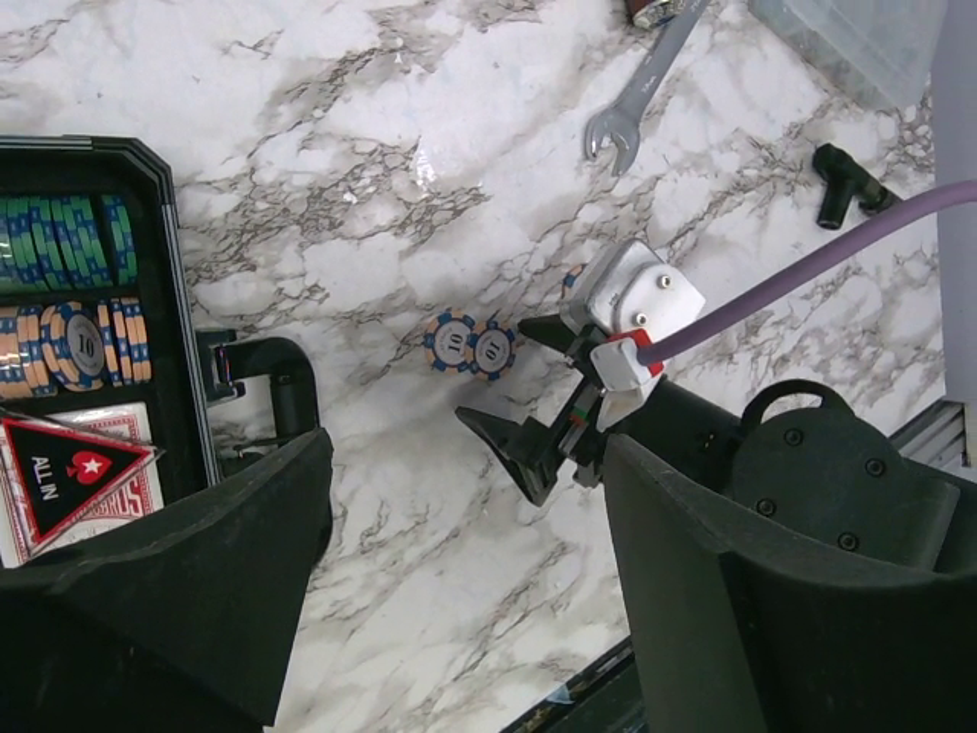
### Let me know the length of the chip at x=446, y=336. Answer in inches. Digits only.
1.5

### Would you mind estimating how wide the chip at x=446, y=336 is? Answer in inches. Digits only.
1.1

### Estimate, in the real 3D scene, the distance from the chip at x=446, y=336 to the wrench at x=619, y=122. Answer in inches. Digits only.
7.8

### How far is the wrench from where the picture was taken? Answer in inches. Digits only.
16.6

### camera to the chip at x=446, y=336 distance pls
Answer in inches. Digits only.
15.1

